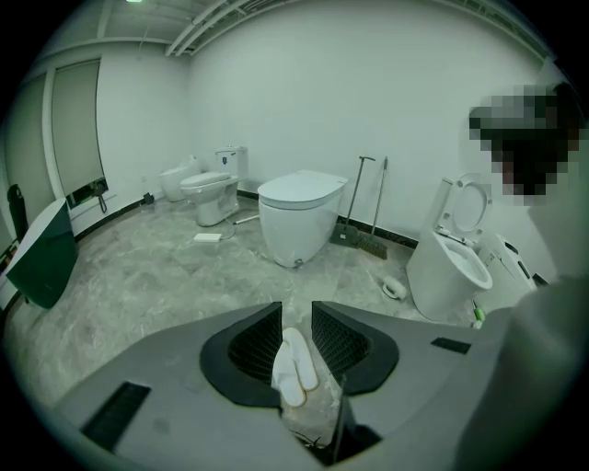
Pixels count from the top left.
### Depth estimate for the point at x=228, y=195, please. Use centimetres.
129.4

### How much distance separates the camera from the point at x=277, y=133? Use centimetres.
121.1

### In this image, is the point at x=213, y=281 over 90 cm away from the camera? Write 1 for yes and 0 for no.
0

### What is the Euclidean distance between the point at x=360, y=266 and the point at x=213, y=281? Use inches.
37.2

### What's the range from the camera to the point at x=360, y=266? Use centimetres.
90.8

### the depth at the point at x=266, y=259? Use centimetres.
89.2

